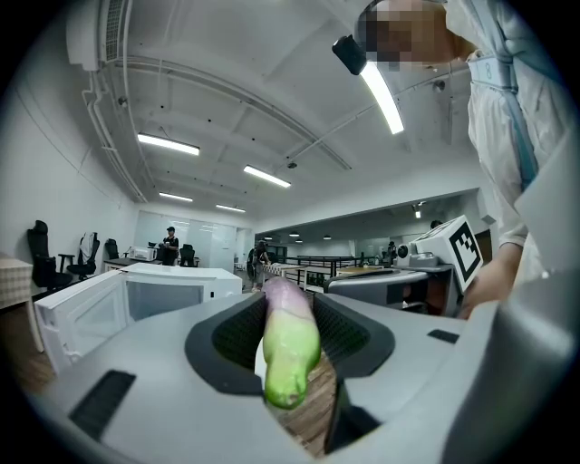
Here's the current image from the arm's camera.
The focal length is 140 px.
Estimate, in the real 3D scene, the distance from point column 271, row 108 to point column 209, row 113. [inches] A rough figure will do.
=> 53in
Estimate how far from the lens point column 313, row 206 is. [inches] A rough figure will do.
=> 173in
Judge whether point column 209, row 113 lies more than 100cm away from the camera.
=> yes
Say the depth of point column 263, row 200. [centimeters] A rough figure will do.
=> 633cm
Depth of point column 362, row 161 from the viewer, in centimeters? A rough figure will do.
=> 317cm
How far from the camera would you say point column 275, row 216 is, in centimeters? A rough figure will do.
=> 568cm
